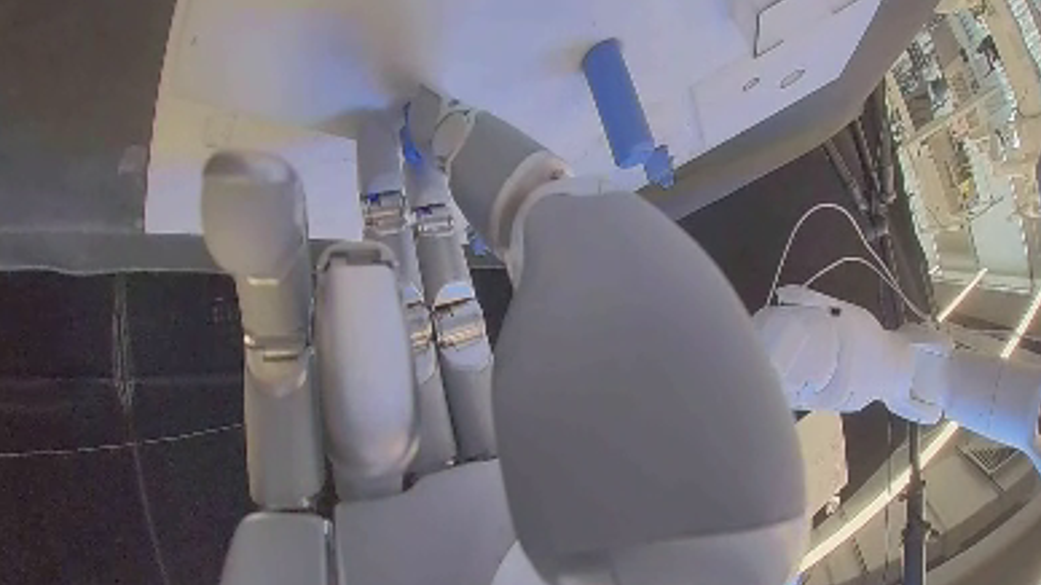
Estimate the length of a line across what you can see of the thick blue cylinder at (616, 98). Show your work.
Real size ≈ 4.4 cm
Opposite edges: (597, 43), (639, 165)
Size in pixels = √((639 - 597)² + (165 - 43)²) = 129 px
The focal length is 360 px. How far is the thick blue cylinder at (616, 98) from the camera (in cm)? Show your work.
Distance = focal length · real size / size in pixels = 360 · 4.4 / 129 = 12.3 cm
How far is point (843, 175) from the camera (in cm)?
57.3
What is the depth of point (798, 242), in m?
0.622
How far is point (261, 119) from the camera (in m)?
0.113
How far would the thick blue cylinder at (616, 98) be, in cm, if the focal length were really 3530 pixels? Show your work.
Distance = focal length · real size / size in pixels = 3530 · 4.4 / 129 = 120.4 cm
